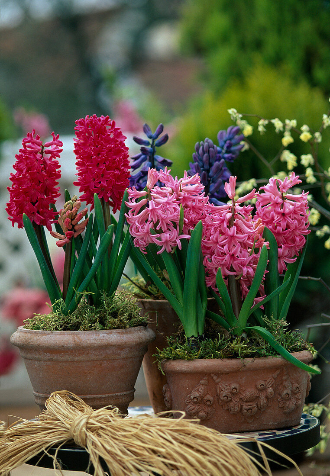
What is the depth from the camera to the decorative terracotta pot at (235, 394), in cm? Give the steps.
Edges: (164, 395), (307, 390)
Real size across the line of sight ≈ 21.2 cm
Size in the image = √((307 − 164)² + (395 − 390)²) = 143 px
Focal length ≈ 1670 px
Depth = focal length × real size / size in the image = 1670 × 21.2 / 143 = 247.6 cm
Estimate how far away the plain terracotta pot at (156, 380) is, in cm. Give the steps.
Edges: (162, 299), (162, 411)
Real size across the line of sight ≈ 17.8 cm
Size in the image = 411 − 299 = 112 px
Depth = focal length × real size / size in the image = 1670 × 17.8 / 112 = 265.4 cm
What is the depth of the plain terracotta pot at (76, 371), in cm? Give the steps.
Edges: (10, 338), (155, 337)
Real size across the line of sight ≈ 21.7 cm
Size in the image = √((155 − 10)² + (338 − 337)²) = 145 px
Depth = focal length × real size / size in the image = 1670 × 21.7 / 145 = 249.9 cm
